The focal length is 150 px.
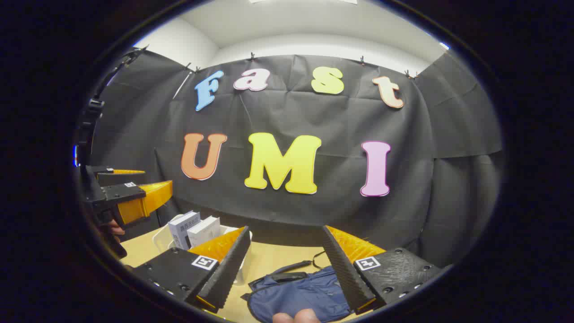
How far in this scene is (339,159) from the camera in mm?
653

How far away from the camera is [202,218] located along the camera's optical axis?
725 millimetres

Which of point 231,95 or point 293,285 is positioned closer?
point 293,285

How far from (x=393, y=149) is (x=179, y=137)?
4.019ft

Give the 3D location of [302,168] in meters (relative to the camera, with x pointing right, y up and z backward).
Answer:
(0.085, 0.038, -0.678)

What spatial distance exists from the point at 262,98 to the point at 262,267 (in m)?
0.951

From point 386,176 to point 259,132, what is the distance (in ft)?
2.262

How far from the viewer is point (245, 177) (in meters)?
0.715

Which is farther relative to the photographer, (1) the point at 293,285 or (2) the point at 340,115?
(2) the point at 340,115

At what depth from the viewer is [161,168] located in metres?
0.729

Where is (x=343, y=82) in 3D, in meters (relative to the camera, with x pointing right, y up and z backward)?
(0.346, 0.612, -0.645)

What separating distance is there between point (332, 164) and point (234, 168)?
0.479 meters

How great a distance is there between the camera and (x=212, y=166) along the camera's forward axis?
71.2cm

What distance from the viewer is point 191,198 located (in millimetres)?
717

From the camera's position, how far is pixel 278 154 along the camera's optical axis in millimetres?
693

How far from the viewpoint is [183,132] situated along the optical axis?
2.334ft

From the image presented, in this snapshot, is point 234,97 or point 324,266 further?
point 234,97
